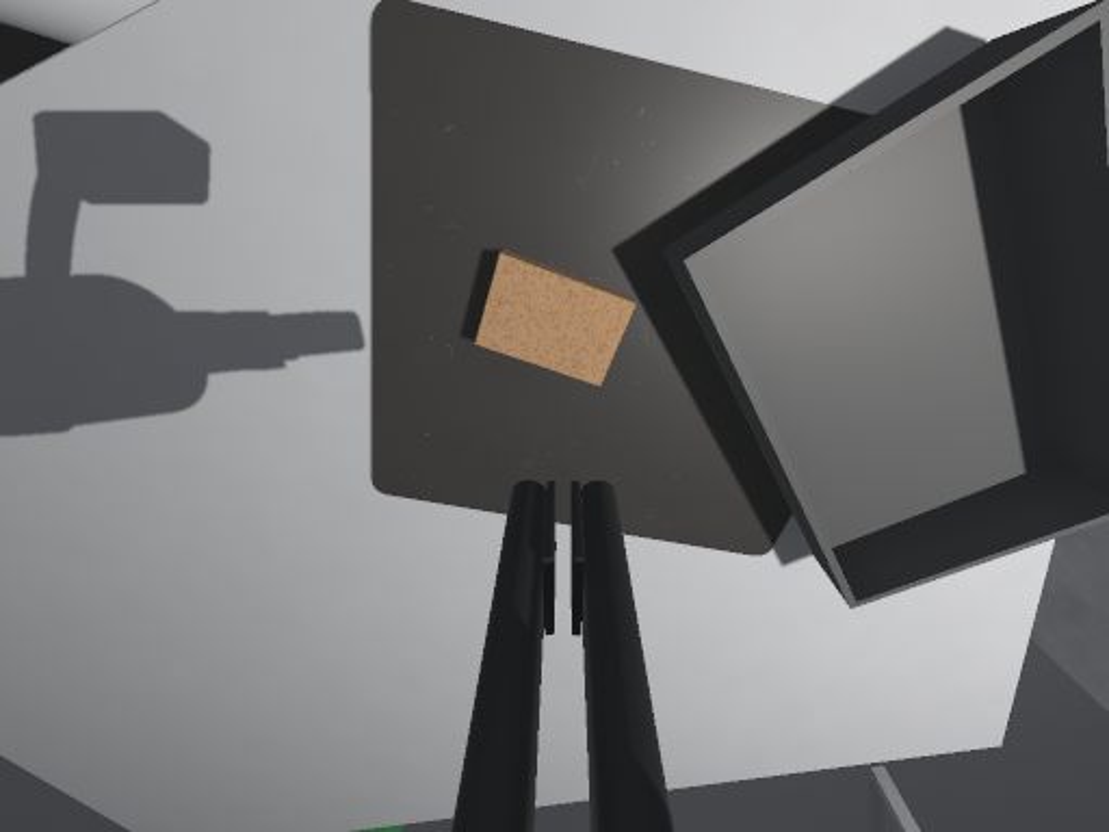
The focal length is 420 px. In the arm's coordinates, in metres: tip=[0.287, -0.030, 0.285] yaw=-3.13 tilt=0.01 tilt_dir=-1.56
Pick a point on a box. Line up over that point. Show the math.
Box: pixel (553, 319)
Going straight down, the gripper lands at: (563, 325)
Offset right in the image ≈ -0.007 m
Offset up in the image ≈ 0.004 m
Image right, in the arm's axes = (cos(yaw), sin(yaw)) = (cos(-3.13), sin(-3.13)) = (-1.000, -0.012)
Image up, in the arm's axes = (-sin(yaw), cos(yaw)) = (0.012, -1.000)
Move = offset right × image right + offset up × image up = -0.007 × (-1.000, -0.012) + 0.004 × (0.012, -1.000) = (0.007, -0.004) m
Target = tip + move = (0.287, -0.030) + (0.007, -0.004) = (0.294, -0.034) m
Length of the move = √(0.007² + (-0.004)²) = 0.008 m
Lined up before moving (within 0.02 m)? 0.008 < 0.02, so yes
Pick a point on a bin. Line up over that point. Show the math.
Bin: pixel (930, 315)
Going straight down, the gripper lands at: (563, 325)
Offset right in the image ≈ 0.250 m
Offset up in the image ≈ 0.001 m
Image right, in the arm's axes = (cos(yaw), sin(yaw)) = (cos(-3.13), sin(-3.13)) = (-1.000, -0.012)
Image up, in the arm's axes = (-sin(yaw), cos(yaw)) = (0.012, -1.000)
Move = offset right × image right + offset up × image up = 0.250 × (-1.000, -0.012) + 0.001 × (0.012, -1.000) = (-0.250, -0.004) m
Target = tip + move = (0.287, -0.030) + (-0.250, -0.004) = (0.037, -0.034) m
Length of the move = √((-0.250)² + (-0.004)²) = 0.250 m
Lined up before moving (within 0.02 m)? 0.250 ≥ 0.02, so no
